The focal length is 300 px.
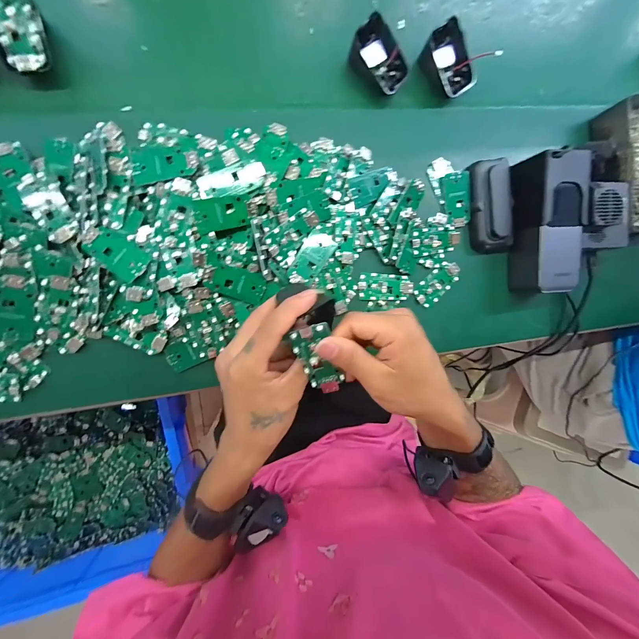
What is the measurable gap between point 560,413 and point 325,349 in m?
0.640

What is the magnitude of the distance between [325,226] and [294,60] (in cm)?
29.9

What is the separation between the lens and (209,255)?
0.304m

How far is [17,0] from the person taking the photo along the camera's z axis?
0.275 metres

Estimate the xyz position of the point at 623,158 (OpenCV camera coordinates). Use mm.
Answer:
(372, -197, 373)

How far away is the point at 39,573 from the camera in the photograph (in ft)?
2.059

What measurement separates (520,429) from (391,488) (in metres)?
0.478

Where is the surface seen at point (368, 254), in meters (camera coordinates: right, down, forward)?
(0.058, -0.076, 0.358)

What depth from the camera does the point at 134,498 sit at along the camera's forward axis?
0.641 meters

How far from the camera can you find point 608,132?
14.85 inches

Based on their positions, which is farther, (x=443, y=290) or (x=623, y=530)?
(x=623, y=530)

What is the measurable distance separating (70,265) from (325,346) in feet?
0.861

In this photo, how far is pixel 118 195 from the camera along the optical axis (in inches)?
11.49

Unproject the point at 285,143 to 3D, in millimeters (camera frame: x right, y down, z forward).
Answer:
(-37, -189, 326)

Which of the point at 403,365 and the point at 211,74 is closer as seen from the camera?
the point at 403,365

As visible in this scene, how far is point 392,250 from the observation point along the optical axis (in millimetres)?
354

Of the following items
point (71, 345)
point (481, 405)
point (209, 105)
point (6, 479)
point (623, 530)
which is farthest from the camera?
point (623, 530)

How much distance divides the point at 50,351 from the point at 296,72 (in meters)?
0.487

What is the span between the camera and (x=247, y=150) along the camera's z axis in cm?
31.2

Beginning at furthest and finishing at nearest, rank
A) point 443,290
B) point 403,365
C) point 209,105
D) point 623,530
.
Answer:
point 623,530 → point 209,105 → point 443,290 → point 403,365

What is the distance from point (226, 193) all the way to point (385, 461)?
15.23 inches

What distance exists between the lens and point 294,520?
35.9 cm

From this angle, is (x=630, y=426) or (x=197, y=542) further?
(x=630, y=426)
